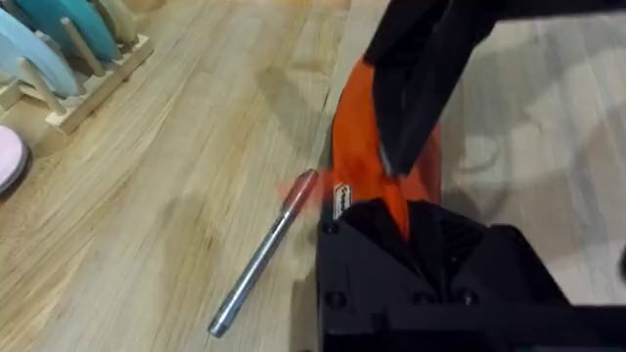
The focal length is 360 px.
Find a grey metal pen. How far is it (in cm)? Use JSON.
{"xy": [298, 195], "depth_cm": 28.1}
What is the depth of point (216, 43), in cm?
38.2
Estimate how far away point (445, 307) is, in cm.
10.6
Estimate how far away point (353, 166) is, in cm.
21.6
